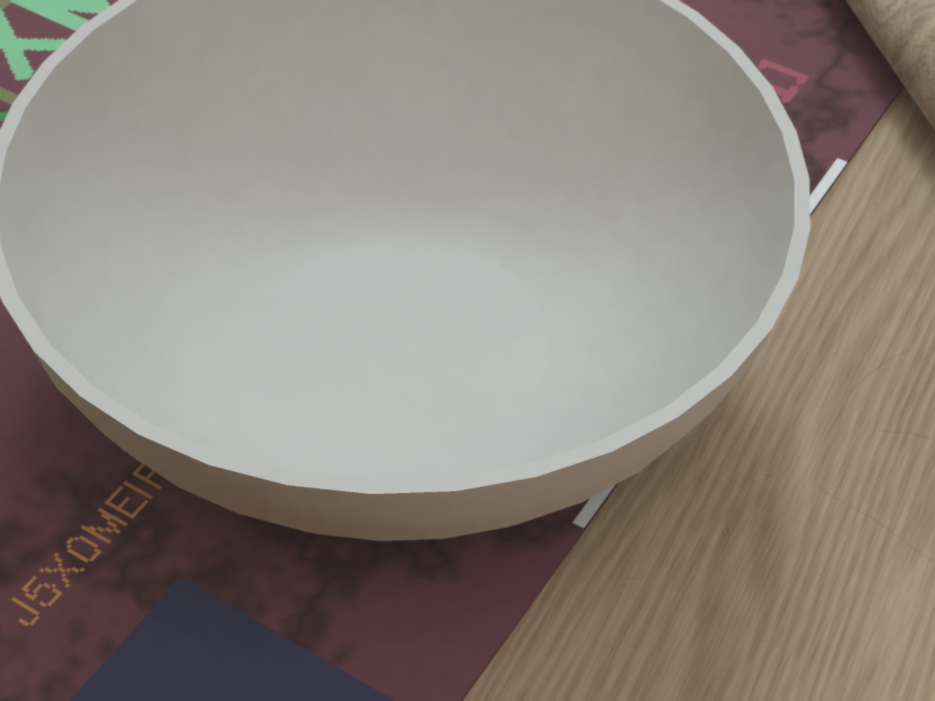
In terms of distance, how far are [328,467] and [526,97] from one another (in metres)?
0.10

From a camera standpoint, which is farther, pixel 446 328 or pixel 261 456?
pixel 446 328

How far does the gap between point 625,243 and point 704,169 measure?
0.03 m

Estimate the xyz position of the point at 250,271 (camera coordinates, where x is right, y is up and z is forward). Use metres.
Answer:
(-0.049, 0.018, 0.389)

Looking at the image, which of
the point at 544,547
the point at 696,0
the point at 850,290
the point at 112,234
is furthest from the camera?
the point at 696,0

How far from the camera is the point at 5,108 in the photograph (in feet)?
1.42

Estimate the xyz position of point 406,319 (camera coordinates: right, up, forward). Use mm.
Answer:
(-13, 7, 382)

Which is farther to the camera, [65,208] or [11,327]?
[11,327]

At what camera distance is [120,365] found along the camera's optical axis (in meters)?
0.35

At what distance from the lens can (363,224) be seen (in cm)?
40.0

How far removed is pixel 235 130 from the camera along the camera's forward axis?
15.59 inches

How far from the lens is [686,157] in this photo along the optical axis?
37.8cm

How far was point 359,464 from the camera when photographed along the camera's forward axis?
354 millimetres

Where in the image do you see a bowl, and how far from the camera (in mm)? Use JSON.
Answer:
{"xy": [398, 246], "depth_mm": 397}

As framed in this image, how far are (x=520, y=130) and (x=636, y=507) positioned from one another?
99 mm

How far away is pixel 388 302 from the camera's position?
38.5 cm

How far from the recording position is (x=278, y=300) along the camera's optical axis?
15.16 inches

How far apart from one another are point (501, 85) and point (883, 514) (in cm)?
13.2
